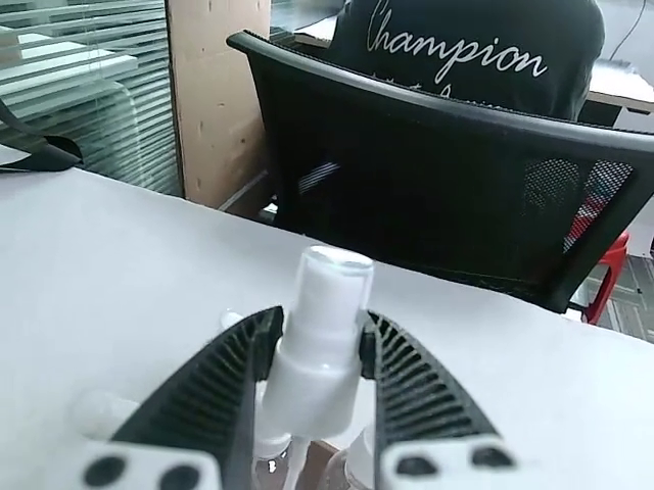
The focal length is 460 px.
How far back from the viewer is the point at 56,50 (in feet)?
2.50

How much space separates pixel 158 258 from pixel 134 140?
0.60 metres

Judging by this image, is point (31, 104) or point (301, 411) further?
point (31, 104)

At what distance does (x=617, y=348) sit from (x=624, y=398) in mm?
62

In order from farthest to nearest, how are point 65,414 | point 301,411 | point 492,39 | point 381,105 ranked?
point 492,39, point 381,105, point 65,414, point 301,411

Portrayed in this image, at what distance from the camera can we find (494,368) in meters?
0.40

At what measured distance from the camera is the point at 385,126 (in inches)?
18.97

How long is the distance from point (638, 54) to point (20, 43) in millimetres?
1861

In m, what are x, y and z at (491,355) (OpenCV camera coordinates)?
(0.138, 0.098, 0.412)

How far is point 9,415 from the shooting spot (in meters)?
0.32

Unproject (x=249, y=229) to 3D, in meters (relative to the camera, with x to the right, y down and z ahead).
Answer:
(-0.099, -0.019, 0.524)

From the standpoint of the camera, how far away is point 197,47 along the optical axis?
103.1 cm

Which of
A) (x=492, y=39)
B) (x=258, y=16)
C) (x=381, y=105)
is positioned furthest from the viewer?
(x=258, y=16)

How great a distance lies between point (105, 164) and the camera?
3.011ft

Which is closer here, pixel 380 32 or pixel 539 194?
pixel 539 194

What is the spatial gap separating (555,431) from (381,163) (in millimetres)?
311

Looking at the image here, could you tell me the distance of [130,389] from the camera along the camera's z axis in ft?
1.13

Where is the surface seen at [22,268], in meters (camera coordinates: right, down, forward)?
(-0.294, 0.022, 0.434)

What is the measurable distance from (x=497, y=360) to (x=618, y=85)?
1.39 metres

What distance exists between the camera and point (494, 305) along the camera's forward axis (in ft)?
1.54

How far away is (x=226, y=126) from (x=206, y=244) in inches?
31.84

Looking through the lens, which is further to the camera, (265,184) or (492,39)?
(265,184)

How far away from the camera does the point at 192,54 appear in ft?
3.36
